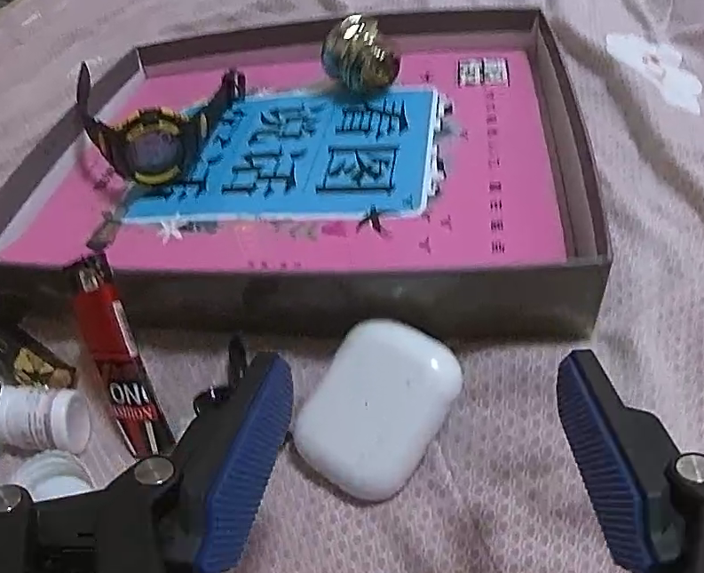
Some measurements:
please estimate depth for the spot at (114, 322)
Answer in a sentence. The range from the camera to the spot at (114, 322) is 191 millimetres.
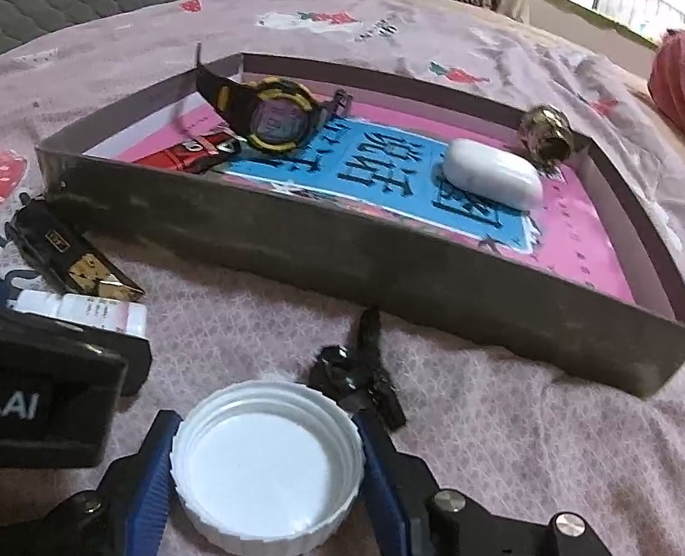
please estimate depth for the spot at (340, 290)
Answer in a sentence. The range from the camera to the spot at (340, 290) is 157 millimetres.
